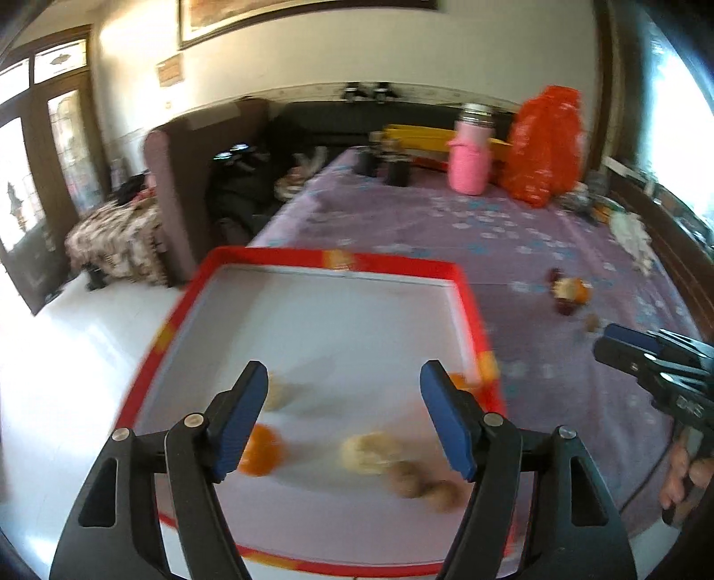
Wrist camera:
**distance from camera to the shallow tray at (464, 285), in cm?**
24.1

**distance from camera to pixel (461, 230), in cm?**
37.9

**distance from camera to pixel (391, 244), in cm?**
34.7

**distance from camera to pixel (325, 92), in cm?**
147.1

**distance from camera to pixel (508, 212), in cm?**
43.2

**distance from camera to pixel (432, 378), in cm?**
10.0

